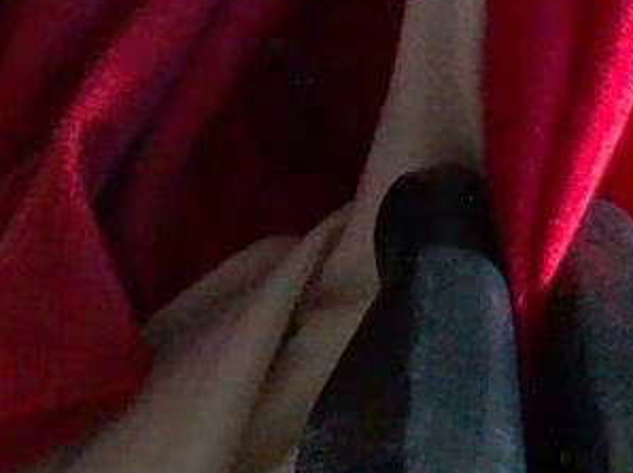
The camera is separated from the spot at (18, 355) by 4.6 in.
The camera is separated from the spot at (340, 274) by 4.1 in.
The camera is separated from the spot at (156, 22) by 4.2 in.
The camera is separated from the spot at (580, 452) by 2.4 in.
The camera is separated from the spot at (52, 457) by 4.7 in.
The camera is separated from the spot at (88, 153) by 4.3 in.
